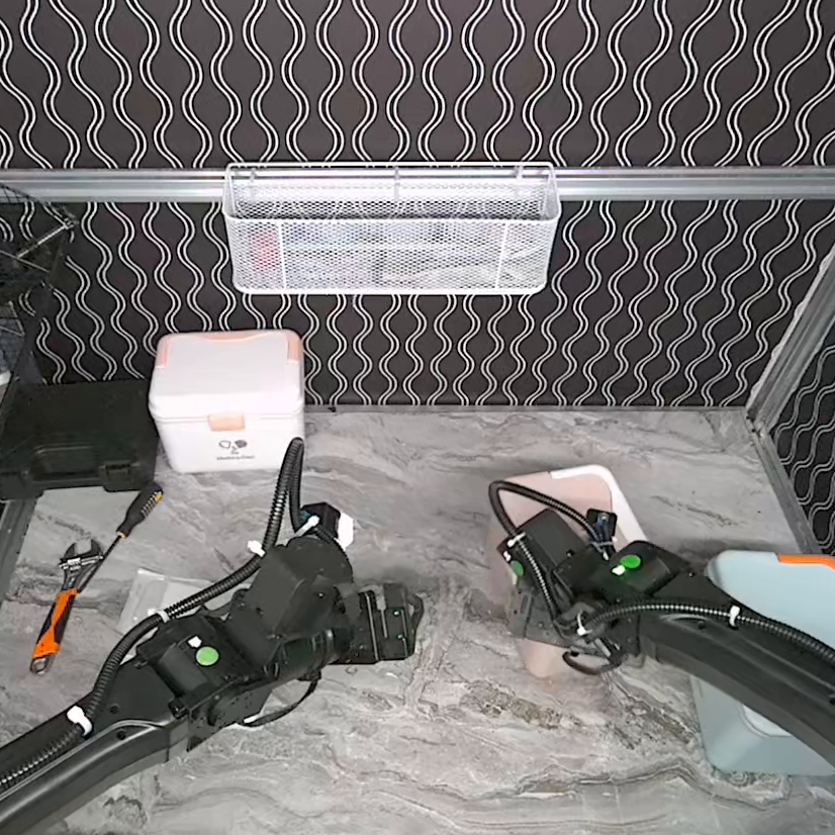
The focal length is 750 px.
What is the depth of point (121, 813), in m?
0.842
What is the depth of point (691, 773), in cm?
86.9
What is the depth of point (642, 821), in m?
0.838
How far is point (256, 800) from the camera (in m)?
0.853
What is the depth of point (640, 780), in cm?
86.4
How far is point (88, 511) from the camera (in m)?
1.101
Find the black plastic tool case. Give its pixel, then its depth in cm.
(45, 442), 110.6 cm
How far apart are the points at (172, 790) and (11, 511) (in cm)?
55.1
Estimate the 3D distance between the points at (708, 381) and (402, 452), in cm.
52.0
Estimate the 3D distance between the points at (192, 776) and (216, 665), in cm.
40.3
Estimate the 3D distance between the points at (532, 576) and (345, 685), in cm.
36.7
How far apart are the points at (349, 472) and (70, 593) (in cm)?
43.3
